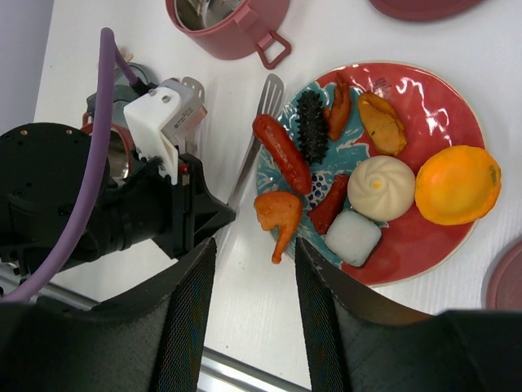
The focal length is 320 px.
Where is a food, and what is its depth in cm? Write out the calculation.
Pixel: (457, 189)
Opposite edges: (457, 146), (457, 224)
Size in the image = 224 - 146 = 78 px
True size: about 6.0 cm
Distance = focal length * true size / size in the image = 320 * 6.0 / 78 = 24.6 cm
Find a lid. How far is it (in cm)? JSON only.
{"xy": [504, 287], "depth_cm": 25.5}
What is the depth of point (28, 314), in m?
0.033
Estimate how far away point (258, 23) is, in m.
0.362
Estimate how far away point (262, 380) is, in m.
0.351
